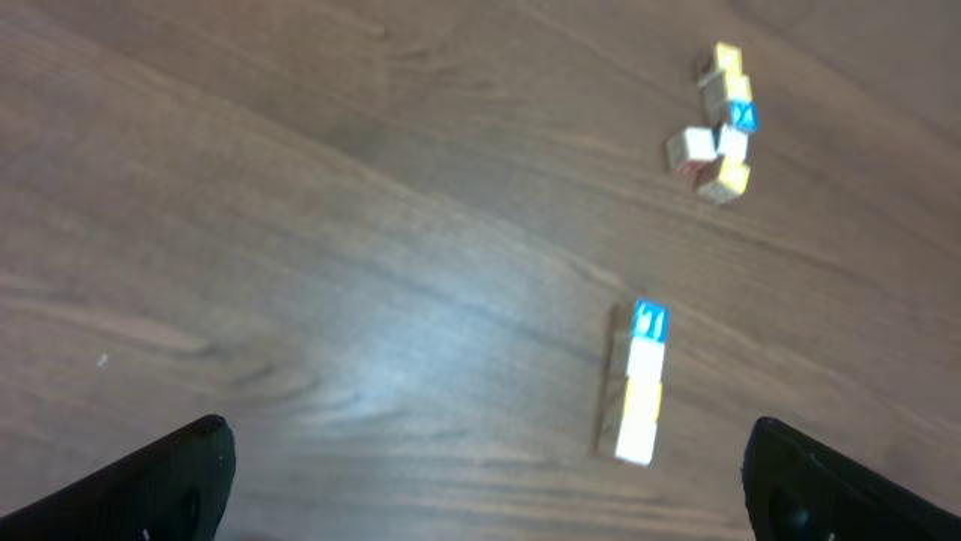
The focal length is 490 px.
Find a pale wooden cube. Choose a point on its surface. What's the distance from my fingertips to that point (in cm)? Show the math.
Where the fingertips would meet: at (476, 444), depth ~ 9.5 cm
Pale wooden cube: at (692, 152), depth ~ 44.4 cm
Forward = object depth - fingertip depth = 44.4 - 9.5 = 34.9 cm
Right of the fingertips ~ 19.4 cm
Down from the fingertips ~ -14.3 cm
Distance = sqrt(forward**2 + right**2 + down**2) = sqrt(34.9**2 + 19.4**2 + (-14.3)**2) = 42.4 cm
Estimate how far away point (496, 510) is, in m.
0.35
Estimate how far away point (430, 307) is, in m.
0.37
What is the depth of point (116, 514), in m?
0.07
